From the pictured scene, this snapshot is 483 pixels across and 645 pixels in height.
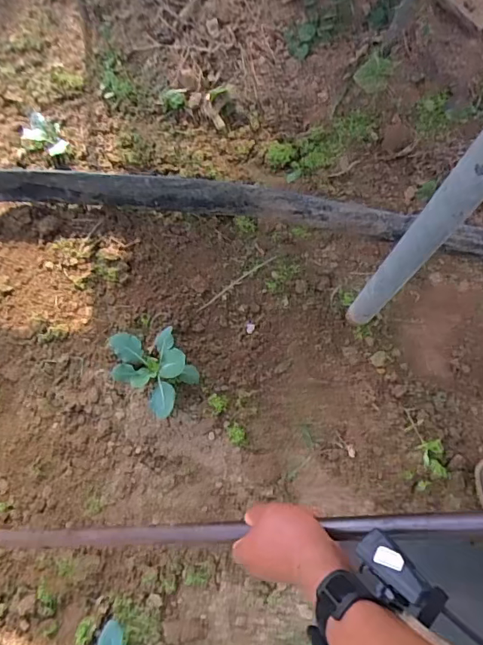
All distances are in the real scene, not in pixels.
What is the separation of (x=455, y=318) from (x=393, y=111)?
622 millimetres

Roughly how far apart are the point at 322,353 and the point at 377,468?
29.4 centimetres

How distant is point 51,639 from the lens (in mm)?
970

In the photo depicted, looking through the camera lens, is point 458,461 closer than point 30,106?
Yes

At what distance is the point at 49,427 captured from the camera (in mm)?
1095

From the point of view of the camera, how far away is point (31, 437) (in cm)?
108.8

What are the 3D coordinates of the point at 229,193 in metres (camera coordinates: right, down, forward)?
(-0.031, -0.327, 1.202)

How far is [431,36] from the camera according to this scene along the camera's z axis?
54.17 inches

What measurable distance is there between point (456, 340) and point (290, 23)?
1.043m

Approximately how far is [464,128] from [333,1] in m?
0.536

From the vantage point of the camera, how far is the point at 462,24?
55.62 inches

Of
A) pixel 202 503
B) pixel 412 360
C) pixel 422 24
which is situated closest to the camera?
pixel 202 503

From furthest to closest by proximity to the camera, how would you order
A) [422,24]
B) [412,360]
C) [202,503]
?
[422,24] → [412,360] → [202,503]

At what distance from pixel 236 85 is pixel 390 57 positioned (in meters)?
0.441

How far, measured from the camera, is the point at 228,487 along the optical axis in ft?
3.468

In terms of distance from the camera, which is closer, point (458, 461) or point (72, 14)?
point (458, 461)

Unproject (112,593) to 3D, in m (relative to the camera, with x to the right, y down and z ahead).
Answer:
(-0.273, 0.572, 1.000)

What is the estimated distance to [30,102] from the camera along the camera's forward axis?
140.3 cm

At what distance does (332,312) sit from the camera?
1.208 metres

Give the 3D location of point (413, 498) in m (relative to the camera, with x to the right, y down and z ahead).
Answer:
(0.376, 0.384, 1.039)

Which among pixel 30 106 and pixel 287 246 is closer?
pixel 287 246

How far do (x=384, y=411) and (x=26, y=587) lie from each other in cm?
86.7

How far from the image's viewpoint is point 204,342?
1170 mm
